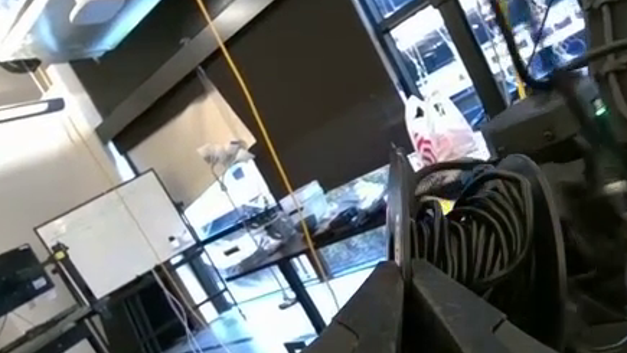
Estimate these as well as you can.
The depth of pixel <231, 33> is 378 centimetres.
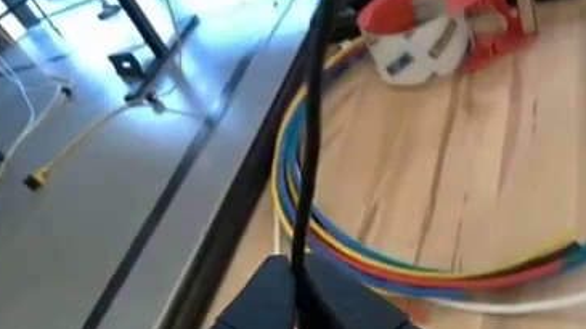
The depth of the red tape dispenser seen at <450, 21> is 43 centimetres.
